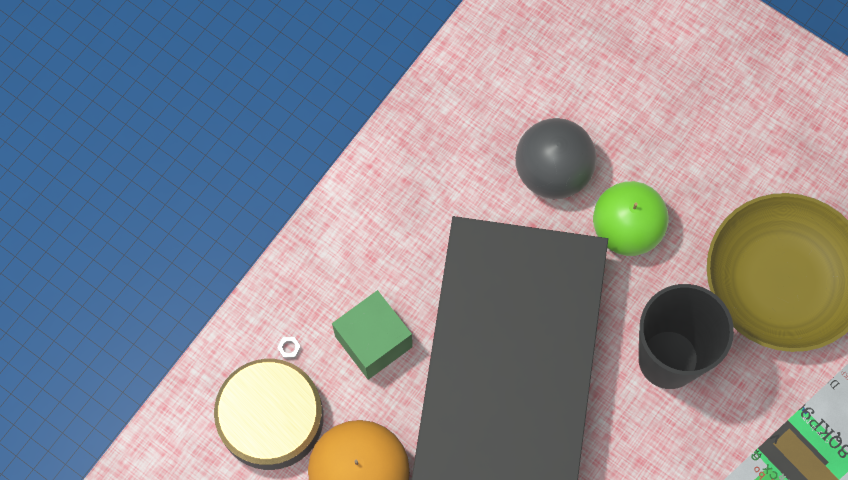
What's the camera depth reading for the bowl at [783, 271]?
=> 138 centimeters.
How far away does the cup at [683, 335] sit from the point where this was shot?
=> 136 centimeters.
What depth does the camera see the block at [372, 334] at?
=> 132 centimeters.
Looking at this photo, what's the depth of the ball at [555, 158]?
=> 135 centimeters.
Estimate, in the real 3D scene, the distance from the bowl at [783, 271] to the ball at [555, 158].
=> 21 centimeters.
Let me know the depth of point [15, 289].
=> 216 centimeters.
what is distance of point [517, 265] to the camera
=> 133 centimeters.
I need to know which of point [27, 259] and point [802, 48] is farther from the camera.
=> Point [27, 259].
